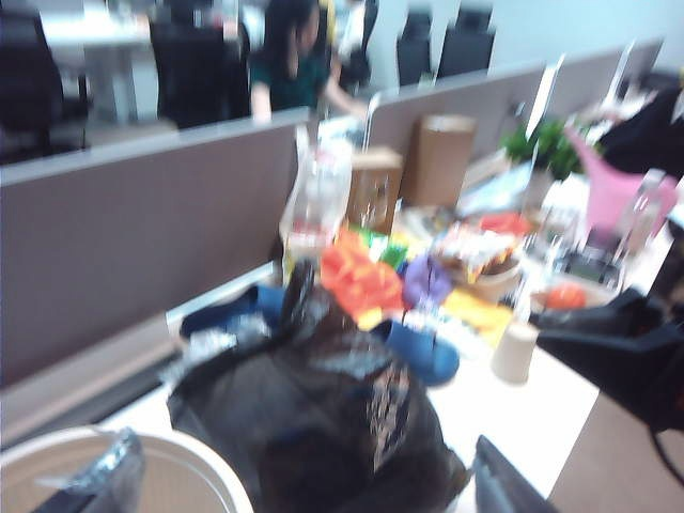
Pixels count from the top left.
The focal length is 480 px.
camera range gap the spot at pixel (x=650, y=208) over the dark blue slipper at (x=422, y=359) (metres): 0.37
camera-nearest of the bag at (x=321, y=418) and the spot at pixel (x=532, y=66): bag at (x=321, y=418)
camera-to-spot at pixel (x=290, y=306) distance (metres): 0.55
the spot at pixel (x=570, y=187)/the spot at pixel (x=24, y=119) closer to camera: spot at pixel (x=570, y=187)
